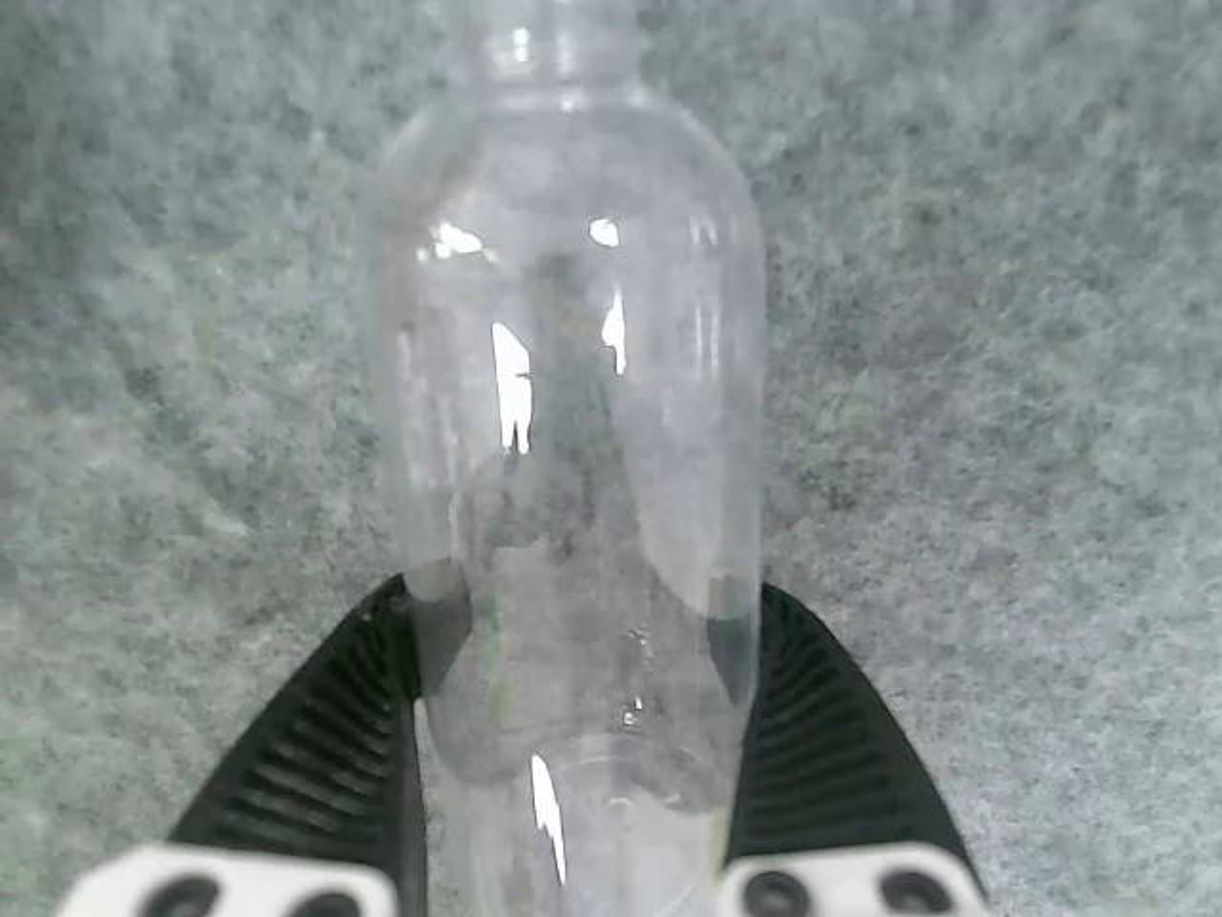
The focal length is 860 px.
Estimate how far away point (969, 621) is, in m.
0.134
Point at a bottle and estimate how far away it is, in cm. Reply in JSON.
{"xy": [566, 262], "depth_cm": 10.3}
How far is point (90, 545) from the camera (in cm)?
12.2
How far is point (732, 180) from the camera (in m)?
0.106
